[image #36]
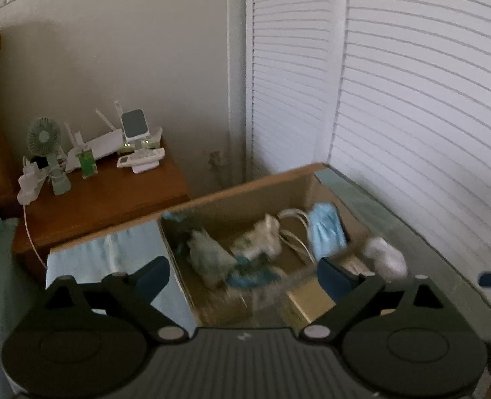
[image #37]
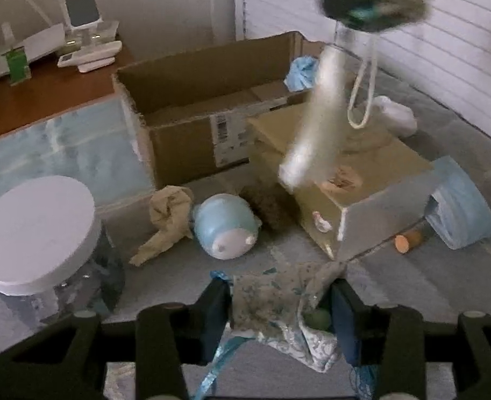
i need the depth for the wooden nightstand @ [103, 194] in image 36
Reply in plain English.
It's about 21 inches away.
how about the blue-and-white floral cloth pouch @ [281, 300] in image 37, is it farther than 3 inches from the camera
Yes
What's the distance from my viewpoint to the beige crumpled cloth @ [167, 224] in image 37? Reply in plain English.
Depth: 12 inches.
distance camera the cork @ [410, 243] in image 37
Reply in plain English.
11 inches.
